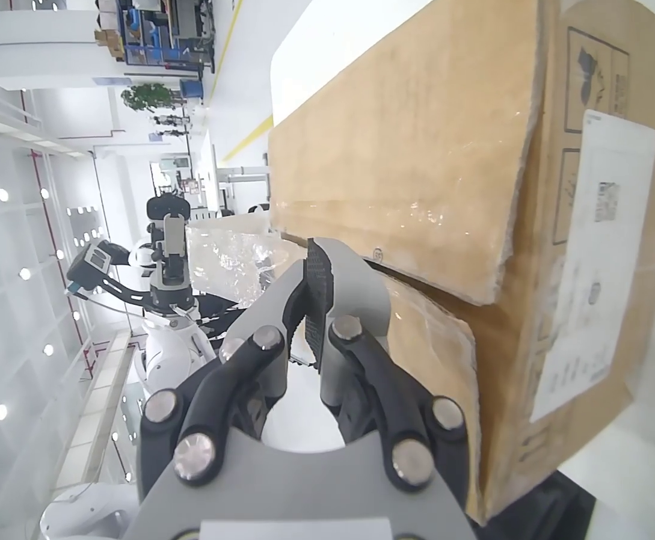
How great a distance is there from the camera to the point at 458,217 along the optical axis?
11.3cm

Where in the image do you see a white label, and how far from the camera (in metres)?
[596, 254], 0.118 metres

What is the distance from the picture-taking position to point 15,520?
3450 mm

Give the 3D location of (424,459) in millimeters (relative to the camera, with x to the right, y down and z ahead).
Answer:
(19, 38, 58)

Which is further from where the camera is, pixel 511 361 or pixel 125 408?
pixel 125 408

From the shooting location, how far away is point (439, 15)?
0.106 metres

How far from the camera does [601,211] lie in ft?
0.366

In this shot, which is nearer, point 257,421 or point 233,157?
point 257,421

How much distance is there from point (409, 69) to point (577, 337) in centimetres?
14.1

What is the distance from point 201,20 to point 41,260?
5.600m

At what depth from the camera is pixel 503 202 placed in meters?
0.096

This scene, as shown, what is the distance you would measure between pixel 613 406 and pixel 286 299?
0.228m

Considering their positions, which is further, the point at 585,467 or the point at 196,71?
the point at 196,71

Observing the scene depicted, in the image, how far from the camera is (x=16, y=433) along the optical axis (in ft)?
13.355

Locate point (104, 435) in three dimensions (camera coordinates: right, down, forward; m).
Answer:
(-4.302, 3.207, 5.157)

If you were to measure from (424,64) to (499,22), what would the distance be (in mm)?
35

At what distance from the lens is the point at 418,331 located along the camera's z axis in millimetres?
142

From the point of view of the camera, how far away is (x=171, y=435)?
0.203ft
